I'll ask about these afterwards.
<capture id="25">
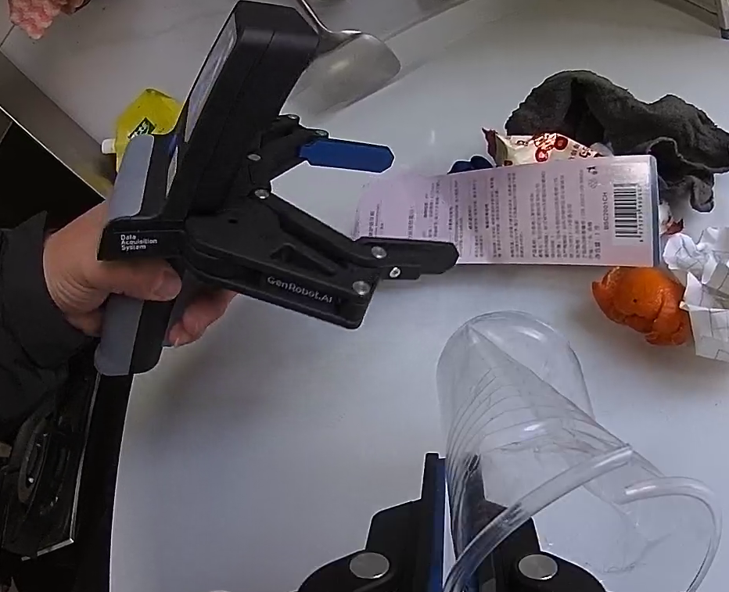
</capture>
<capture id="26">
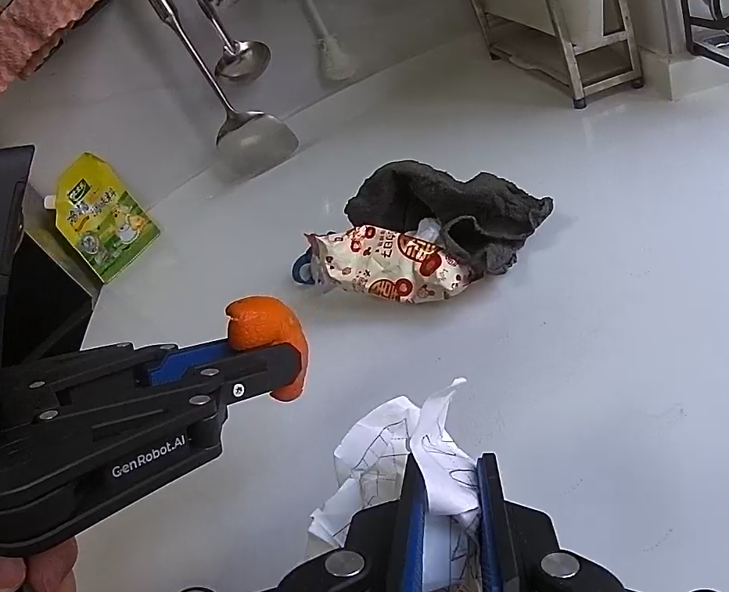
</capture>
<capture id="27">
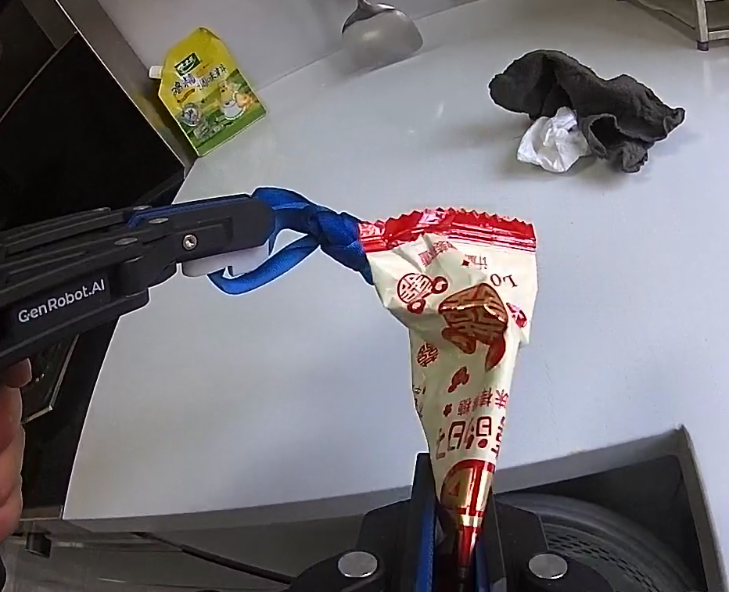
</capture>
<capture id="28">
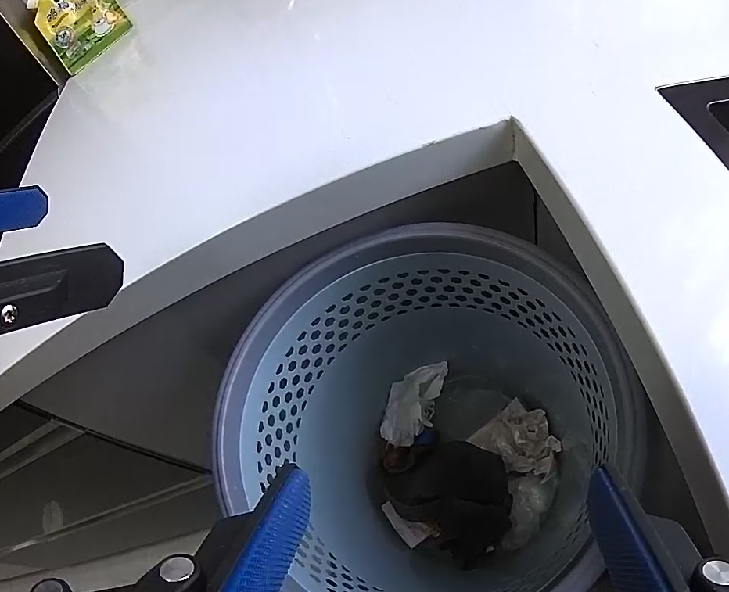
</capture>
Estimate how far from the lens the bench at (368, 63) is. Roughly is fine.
327 mm
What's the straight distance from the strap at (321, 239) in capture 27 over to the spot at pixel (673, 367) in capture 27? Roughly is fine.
169 mm
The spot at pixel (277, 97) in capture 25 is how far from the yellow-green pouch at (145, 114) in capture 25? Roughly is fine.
500 mm
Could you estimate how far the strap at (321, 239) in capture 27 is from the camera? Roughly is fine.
187 mm
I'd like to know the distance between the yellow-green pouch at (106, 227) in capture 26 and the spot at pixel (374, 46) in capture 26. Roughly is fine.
449 mm
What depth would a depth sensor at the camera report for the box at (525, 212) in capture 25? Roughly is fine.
240 mm
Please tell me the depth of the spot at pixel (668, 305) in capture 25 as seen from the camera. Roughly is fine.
172 mm
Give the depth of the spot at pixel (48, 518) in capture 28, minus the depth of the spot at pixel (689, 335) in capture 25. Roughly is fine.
740 mm
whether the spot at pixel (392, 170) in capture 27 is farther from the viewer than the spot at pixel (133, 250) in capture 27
yes
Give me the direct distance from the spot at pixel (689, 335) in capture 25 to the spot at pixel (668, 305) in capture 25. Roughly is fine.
18 mm
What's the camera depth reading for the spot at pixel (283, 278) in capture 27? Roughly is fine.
379 mm
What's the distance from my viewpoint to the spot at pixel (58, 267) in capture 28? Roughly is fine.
113 mm
